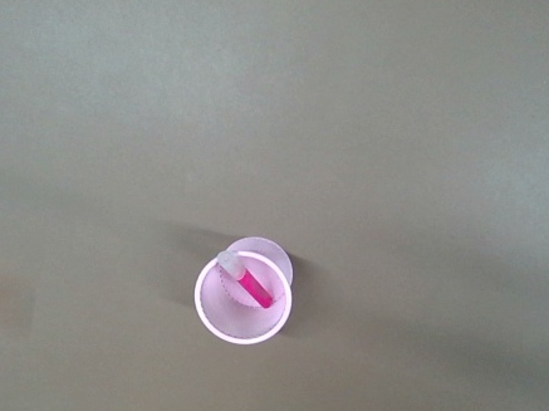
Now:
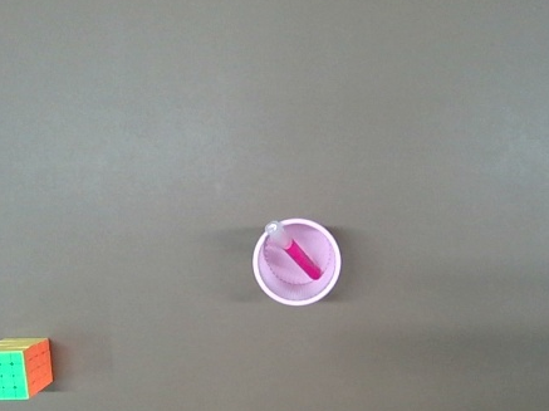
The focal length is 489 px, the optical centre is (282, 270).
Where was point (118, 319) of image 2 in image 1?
[47, 282]
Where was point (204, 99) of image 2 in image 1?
[199, 75]
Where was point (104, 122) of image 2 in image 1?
[82, 65]
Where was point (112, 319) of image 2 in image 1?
[40, 280]
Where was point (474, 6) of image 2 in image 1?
[528, 67]
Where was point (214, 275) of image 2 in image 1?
[160, 268]
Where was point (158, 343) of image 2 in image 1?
[84, 319]
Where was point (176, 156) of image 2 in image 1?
[152, 129]
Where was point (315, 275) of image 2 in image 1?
[265, 304]
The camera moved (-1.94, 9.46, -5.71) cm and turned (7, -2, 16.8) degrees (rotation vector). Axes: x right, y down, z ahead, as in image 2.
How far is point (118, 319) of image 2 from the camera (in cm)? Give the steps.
Match in image 1: (47, 282)
Lens distortion: small
With the camera's turn undone = (47, 282) rotated by (-7, 2, -16.8) degrees = (85, 406)
Disparity in y = 406 - 319 = 87 px
Pixels from centre = 406 - 270 = 136 px
Depth = (focal length * move down - pixels from centre * move ahead) / disparity = (489 * 9.46 - 136 * (-5.71)) / 87 = (4625.94 - (-776.56)) / 87 = 5402.5 / 87 = 62.1 cm
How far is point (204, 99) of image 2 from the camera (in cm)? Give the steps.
Match in image 1: (199, 75)
Lens distortion: small
With the camera's turn undone = (199, 75) rotated by (-7, 2, -16.8) degrees = (177, 170)
Disparity in y = 170 - 99 = 71 px
Pixels from centre = 170 - 270 = -100 px
Depth = (focal length * move down - pixels from centre * move ahead) / disparity = (489 * 9.46 - (-100) * (-5.71)) / 71 = (4625.94 - 571) / 71 = 4054.94 / 71 = 57.1 cm
